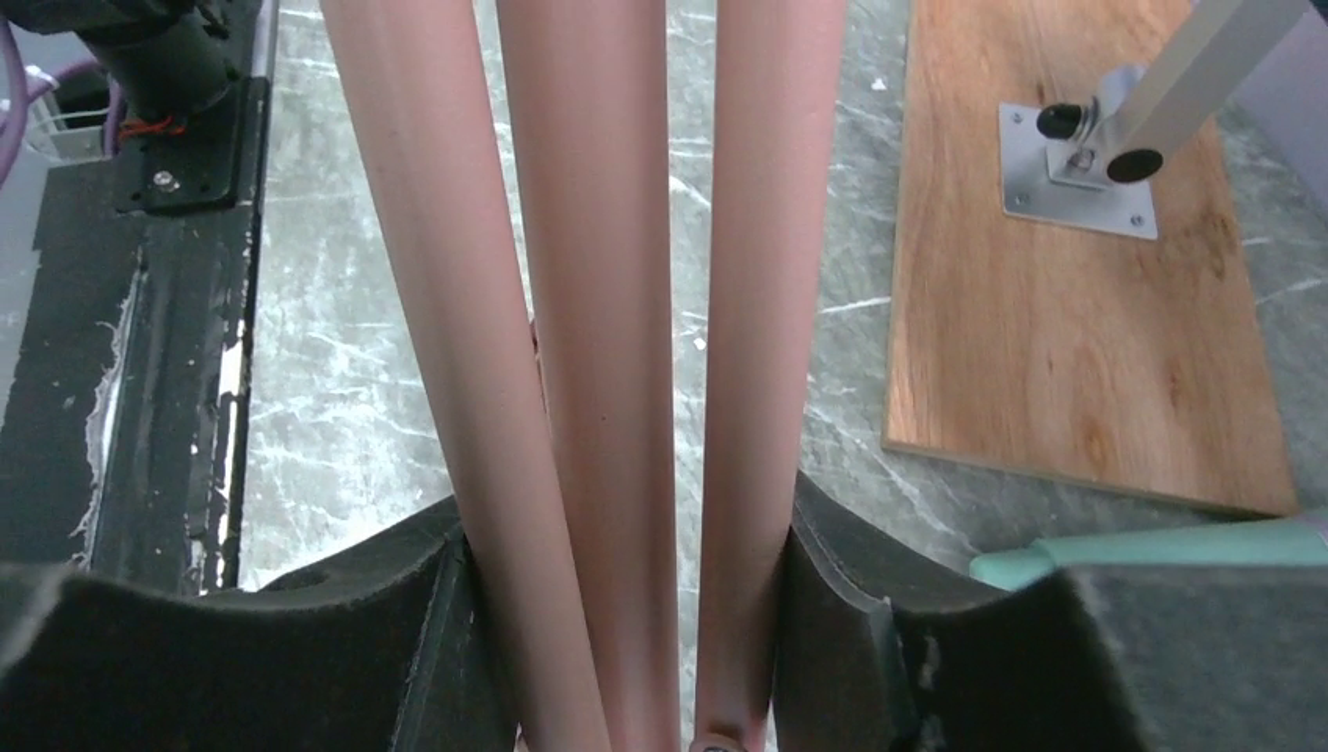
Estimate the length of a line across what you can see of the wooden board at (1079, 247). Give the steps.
Real size ≈ 22.6 cm
Edges: (896, 236), (1243, 257)
Size in pixels = sqrt((1243 - 896)^2 + (257 - 236)^2) = 348 px
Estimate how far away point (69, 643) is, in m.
0.03
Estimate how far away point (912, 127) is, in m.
0.47
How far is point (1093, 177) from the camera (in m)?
0.43
